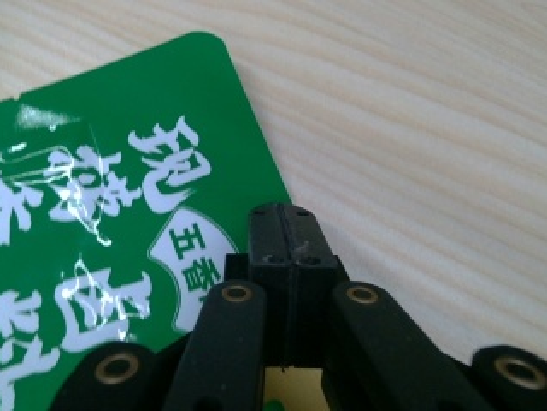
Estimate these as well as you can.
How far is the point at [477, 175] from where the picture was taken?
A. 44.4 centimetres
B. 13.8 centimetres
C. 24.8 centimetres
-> B
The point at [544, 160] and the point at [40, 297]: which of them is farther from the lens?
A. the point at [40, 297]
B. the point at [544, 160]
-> B
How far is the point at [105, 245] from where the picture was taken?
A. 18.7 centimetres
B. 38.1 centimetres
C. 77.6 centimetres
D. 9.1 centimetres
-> D
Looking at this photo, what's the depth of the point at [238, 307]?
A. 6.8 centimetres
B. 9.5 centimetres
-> A
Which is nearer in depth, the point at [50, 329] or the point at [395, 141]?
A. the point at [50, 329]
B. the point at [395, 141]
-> A
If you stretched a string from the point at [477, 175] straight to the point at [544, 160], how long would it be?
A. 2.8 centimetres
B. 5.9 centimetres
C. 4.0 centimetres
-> A
